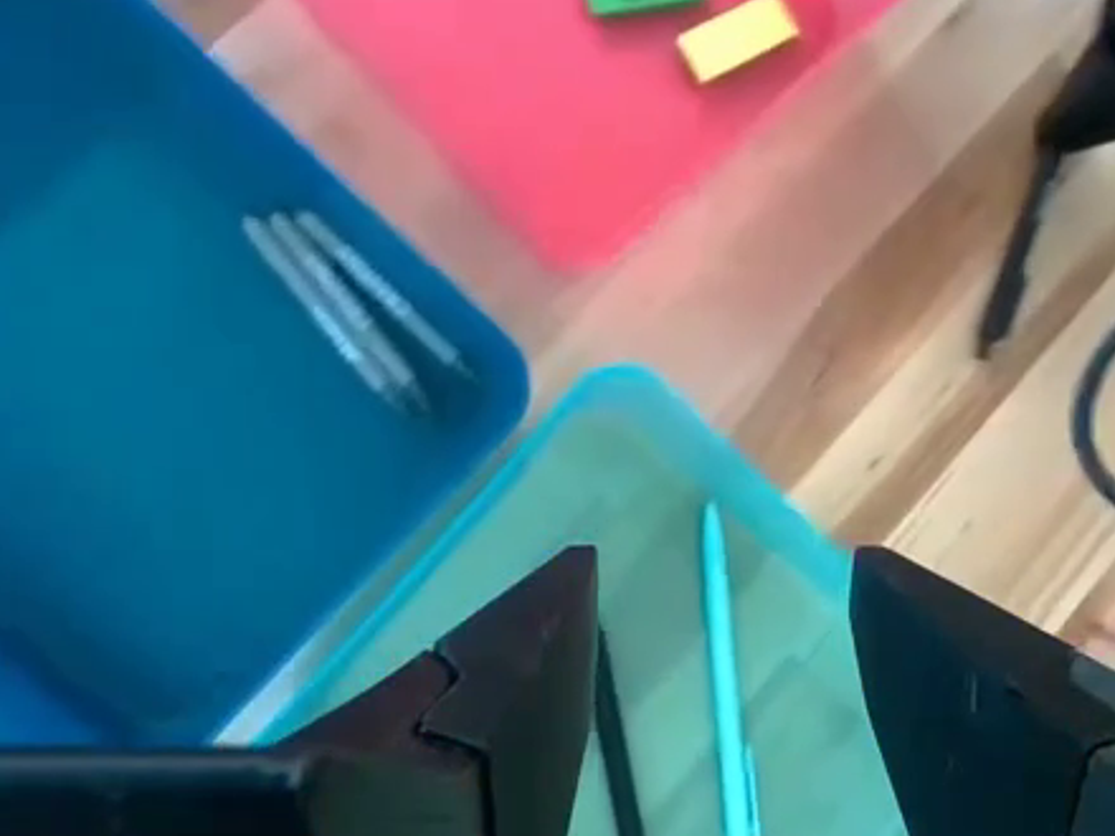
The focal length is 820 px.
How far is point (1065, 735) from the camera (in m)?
0.062
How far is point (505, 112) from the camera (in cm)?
31.0
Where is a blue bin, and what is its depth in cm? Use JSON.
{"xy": [143, 485], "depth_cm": 28.1}
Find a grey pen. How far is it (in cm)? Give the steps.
Pixel: (312, 224)
Endpoints: (302, 212), (463, 373)
Span in pixels = sqrt((463 - 302)^2 + (373 - 212)^2) = 228 px
Physical span ≈ 7.9 cm
Depth = focal length * physical span / span in pixels = 820 * 7.9 / 228 = 28.4 cm
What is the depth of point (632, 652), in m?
0.316
